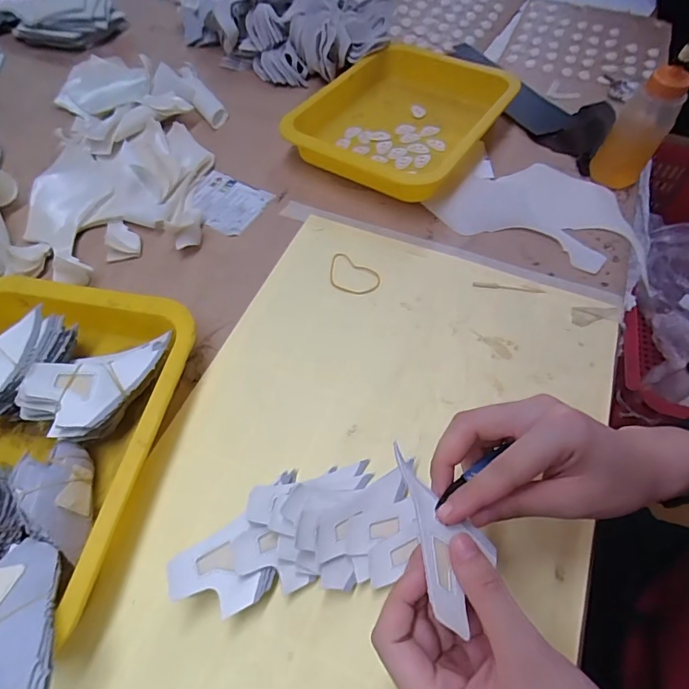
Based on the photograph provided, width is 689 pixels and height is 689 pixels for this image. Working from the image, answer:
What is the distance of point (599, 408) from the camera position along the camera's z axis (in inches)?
13.98

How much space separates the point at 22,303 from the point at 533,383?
0.433m

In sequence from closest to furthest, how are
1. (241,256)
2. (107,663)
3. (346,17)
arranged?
(107,663) < (241,256) < (346,17)

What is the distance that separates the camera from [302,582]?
0.288m

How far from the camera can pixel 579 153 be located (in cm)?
52.0

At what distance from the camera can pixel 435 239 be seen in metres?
0.458

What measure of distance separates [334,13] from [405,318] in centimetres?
42.9

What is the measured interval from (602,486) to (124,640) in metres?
0.299

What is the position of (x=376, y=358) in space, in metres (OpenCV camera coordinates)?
(0.027, 0.012, 0.383)

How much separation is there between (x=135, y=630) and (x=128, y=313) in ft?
0.736

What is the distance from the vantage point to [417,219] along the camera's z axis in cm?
47.3

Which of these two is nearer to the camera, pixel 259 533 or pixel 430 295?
pixel 259 533

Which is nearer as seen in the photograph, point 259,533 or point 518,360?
point 259,533

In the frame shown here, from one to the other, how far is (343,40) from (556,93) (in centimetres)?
28.5

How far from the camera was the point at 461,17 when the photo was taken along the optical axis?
755 millimetres

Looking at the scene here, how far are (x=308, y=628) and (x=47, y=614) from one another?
14.7cm

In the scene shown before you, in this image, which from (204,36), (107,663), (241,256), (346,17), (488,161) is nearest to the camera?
(107,663)

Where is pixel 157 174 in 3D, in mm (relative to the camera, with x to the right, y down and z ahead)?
(-192, -175, 468)

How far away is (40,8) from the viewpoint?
24.50 inches

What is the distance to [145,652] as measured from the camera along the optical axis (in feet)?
0.922

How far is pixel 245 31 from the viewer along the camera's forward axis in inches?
23.12

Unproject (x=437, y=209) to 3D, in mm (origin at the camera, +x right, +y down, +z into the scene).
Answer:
(97, -141, 475)

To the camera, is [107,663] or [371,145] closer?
[107,663]
